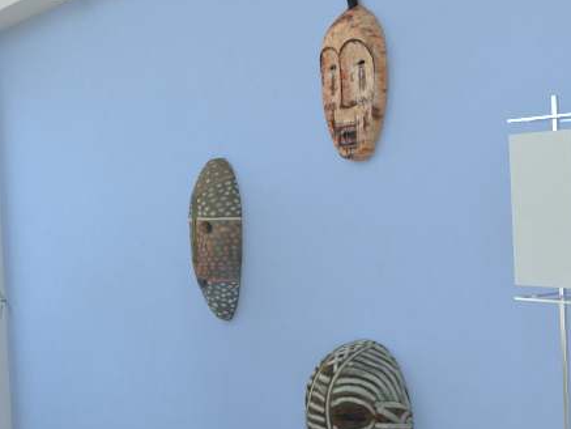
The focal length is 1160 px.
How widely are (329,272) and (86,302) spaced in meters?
1.82

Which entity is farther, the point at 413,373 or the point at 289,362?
the point at 289,362

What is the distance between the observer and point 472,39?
2.78 meters

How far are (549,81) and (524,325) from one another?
1.82ft

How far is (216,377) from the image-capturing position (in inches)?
155

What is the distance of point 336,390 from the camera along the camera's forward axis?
3.06m

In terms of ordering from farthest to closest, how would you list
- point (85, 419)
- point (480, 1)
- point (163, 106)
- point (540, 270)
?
1. point (85, 419)
2. point (163, 106)
3. point (480, 1)
4. point (540, 270)

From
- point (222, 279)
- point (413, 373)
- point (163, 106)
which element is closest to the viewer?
point (413, 373)

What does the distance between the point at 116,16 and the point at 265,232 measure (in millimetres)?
1313

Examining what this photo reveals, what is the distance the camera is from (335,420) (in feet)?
9.97

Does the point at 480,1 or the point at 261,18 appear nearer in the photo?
the point at 480,1

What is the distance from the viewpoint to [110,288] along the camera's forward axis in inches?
183

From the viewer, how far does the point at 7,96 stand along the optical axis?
5.56 m

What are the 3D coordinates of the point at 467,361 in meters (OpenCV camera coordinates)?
(0.44, 0.36, 2.86)

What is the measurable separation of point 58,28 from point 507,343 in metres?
2.91

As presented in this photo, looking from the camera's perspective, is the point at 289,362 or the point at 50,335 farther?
the point at 50,335

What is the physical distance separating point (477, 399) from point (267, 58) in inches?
50.6

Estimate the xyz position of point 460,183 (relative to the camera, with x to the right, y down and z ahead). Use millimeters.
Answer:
(424, -74, 2843)

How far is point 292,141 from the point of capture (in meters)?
3.46

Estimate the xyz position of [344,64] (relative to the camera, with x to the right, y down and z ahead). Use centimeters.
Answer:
(16, -40, 313)

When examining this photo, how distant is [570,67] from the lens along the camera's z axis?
2.53 metres

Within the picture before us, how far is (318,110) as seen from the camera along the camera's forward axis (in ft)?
11.0

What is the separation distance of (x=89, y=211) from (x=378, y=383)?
2.09 meters
